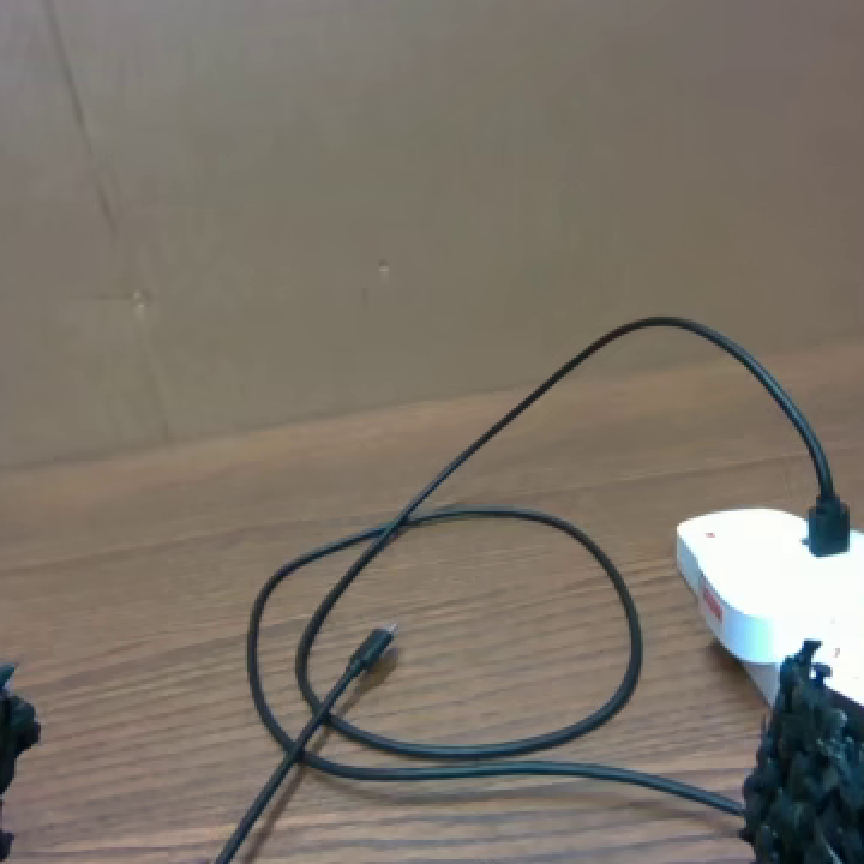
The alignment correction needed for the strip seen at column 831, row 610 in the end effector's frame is 16.2 cm right and 10.9 cm down.
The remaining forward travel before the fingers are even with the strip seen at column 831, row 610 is 16.2 cm.
